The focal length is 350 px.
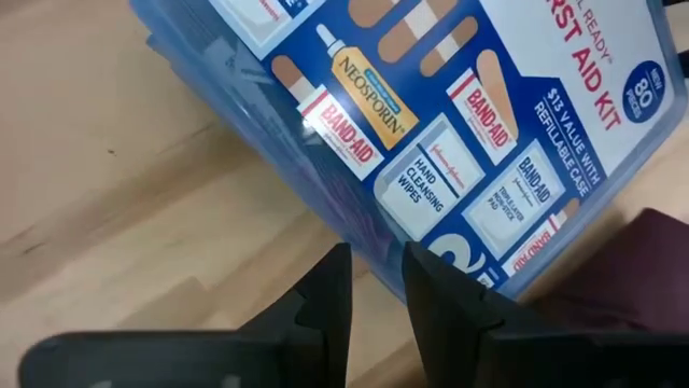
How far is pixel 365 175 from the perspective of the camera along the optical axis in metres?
0.103

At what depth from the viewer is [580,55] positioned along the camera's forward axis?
0.371ft

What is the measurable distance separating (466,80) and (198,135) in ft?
0.267

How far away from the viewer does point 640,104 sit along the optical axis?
0.125 m

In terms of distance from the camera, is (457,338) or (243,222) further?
(243,222)

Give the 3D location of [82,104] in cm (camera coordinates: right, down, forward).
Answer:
(-7.2, -2.5, 9.3)

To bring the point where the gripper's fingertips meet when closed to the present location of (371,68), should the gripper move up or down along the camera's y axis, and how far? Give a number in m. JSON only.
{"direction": "up", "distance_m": 0.054}

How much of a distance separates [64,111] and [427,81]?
0.330ft

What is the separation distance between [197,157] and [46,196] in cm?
4.2

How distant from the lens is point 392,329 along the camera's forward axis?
0.135 m

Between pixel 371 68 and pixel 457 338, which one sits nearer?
pixel 457 338

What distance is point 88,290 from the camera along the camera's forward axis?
4.18 inches

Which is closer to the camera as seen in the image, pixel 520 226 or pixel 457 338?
pixel 457 338

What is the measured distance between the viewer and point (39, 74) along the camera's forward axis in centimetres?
9.0

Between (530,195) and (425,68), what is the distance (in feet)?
0.196

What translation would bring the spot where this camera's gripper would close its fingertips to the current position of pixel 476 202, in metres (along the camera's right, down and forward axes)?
(0.033, -0.018, 0.007)

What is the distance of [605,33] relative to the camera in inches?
4.48

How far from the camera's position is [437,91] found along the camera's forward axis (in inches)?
4.04

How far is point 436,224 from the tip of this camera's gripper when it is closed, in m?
0.022

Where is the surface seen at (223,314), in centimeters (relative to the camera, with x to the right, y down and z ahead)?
(-4.2, 3.9, 11.7)

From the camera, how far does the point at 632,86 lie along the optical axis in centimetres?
12.2

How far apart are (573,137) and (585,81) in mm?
19

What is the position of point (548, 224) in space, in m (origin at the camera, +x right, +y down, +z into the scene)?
(0.074, 0.010, 0.128)

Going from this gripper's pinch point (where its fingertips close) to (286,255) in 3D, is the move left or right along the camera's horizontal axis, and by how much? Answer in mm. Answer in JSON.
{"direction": "left", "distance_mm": 30}
